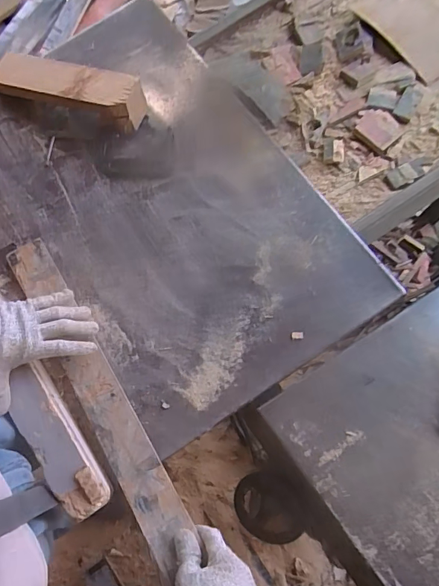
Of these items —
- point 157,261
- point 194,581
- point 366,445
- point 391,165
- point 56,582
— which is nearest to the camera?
point 194,581

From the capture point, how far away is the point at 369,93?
2.818 ft

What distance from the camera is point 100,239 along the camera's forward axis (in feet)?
2.28

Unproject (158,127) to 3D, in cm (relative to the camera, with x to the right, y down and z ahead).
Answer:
(-11.2, -28.8, 77.2)

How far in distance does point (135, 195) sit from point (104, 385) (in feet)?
1.08

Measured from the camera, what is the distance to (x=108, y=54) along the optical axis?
82.4cm

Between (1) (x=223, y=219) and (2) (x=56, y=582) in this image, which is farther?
(2) (x=56, y=582)

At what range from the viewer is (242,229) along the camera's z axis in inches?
27.17

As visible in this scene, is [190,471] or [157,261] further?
[190,471]

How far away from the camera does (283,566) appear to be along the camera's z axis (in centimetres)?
112.4

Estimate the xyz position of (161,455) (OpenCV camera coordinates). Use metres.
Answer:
(-0.081, 0.228, 0.563)

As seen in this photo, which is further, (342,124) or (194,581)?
(342,124)

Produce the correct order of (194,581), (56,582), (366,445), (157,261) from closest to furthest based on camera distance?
(194,581)
(366,445)
(157,261)
(56,582)

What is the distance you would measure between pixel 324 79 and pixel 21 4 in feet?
5.14

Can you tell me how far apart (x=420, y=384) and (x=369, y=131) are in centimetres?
46.1

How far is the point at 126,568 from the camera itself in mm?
1158

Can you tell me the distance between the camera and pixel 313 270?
66.6cm

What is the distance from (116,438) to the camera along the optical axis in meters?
0.55

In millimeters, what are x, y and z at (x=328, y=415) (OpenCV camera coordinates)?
(151, 174, 596)

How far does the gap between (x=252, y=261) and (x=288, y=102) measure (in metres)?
0.35

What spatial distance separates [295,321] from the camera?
2.103 feet

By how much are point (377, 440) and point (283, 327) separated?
0.20m

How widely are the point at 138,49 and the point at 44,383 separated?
64.0 cm
